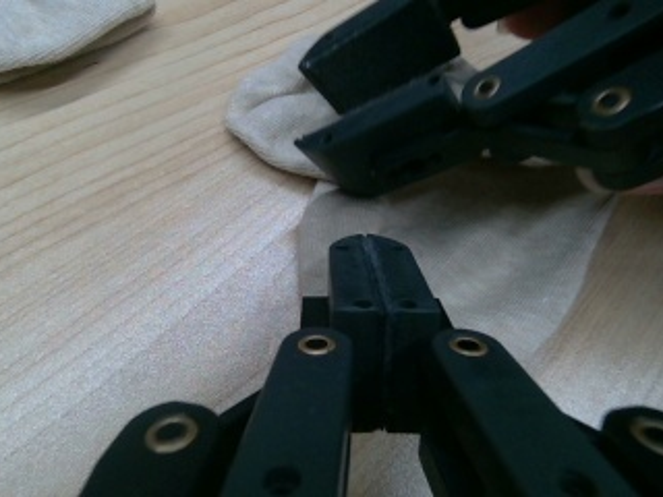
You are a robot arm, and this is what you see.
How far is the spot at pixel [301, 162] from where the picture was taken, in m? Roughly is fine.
0.13 metres
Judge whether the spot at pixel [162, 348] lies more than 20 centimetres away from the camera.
no
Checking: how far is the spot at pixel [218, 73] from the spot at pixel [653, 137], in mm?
128 millimetres
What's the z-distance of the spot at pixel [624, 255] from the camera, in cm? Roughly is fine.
13 centimetres
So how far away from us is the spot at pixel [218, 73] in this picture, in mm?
155 millimetres
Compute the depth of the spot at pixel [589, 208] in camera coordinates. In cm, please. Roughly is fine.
14 centimetres
